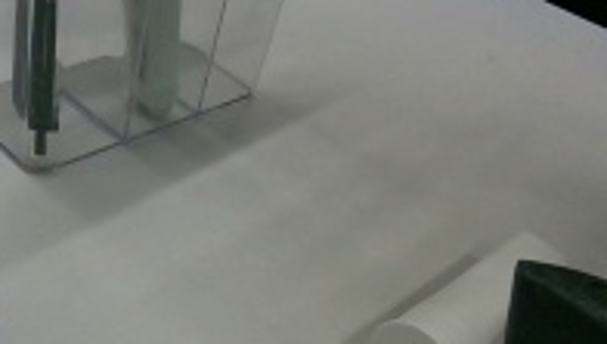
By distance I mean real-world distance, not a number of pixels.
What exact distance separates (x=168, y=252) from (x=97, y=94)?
0.062 metres

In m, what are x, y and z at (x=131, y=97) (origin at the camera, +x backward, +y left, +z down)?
(-0.248, 0.064, -0.028)

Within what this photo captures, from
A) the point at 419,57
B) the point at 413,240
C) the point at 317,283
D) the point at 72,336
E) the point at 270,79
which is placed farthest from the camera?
the point at 419,57

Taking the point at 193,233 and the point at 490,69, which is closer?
the point at 193,233

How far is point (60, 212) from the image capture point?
221 millimetres

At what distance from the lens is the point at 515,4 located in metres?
0.552

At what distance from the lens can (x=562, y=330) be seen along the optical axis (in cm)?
8.7

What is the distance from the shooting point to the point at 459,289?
0.215m

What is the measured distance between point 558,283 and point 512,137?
0.941 ft

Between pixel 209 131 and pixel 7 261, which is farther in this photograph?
pixel 209 131

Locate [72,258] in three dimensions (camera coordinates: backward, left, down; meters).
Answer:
(-0.206, 0.074, 0.027)

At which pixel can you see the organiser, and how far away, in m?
(131, 20), 0.226 m

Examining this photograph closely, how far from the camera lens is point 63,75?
0.705ft

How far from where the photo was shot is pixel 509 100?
1.326ft

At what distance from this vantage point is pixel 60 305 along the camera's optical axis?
0.189 m

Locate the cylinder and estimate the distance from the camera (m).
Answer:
(441, 339), 0.191 m

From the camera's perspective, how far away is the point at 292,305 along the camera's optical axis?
0.721 feet

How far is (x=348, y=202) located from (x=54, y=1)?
0.136 meters

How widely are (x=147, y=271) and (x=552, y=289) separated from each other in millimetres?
147
